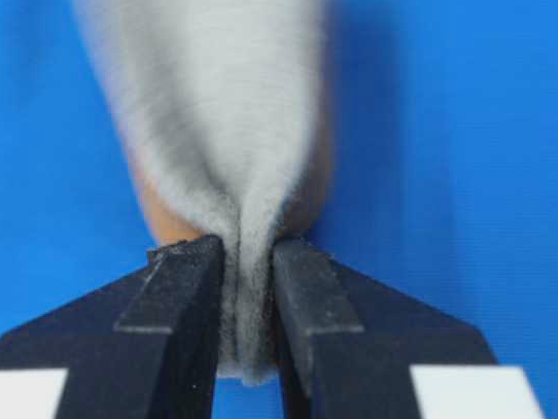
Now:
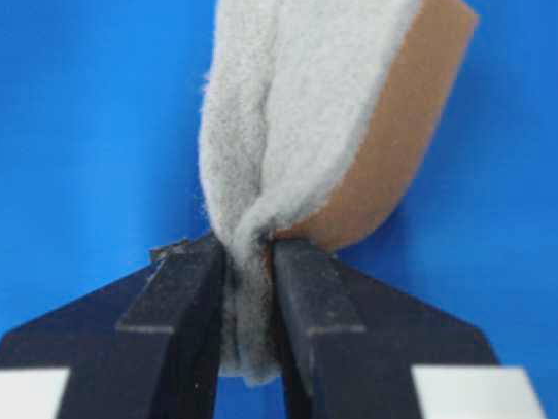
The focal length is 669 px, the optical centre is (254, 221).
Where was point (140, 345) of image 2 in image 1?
on the gripper
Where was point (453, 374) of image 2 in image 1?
on the gripper
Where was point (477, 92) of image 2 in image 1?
out of view
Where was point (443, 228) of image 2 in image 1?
out of view
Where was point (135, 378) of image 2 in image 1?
on the gripper
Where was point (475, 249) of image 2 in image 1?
out of view
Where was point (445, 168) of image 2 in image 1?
out of view
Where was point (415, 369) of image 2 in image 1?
on the gripper
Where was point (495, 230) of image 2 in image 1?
out of view
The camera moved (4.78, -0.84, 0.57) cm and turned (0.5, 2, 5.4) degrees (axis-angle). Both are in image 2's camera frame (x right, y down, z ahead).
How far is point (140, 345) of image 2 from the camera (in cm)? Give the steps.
Same point in image 1: it moves with the camera, so can't triangulate
Depth ≈ 7.9 cm
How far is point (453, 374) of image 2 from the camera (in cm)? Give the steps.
Same point in image 1: it moves with the camera, so can't triangulate
Depth ≈ 7.4 cm
